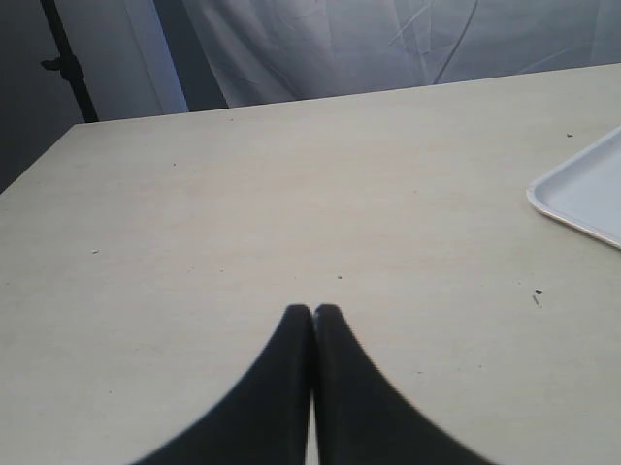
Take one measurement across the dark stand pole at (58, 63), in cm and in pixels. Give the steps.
Actual size ≈ 5.5 cm
Endpoints: (46, 69), (76, 57)
Size in the image = √((76 - 46)² + (69 - 57)²) = 32 px
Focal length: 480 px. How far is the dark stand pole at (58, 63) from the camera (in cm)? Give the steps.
Depth = focal length × actual size / size in the image = 480 × 5.5 / 32 = 82.5 cm
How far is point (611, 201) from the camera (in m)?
0.397
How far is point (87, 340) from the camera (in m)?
0.355
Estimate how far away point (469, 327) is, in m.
0.315
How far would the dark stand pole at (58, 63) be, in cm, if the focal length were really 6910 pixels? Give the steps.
Depth = focal length × actual size / size in the image = 6910 × 5.5 / 32 = 1187.7 cm
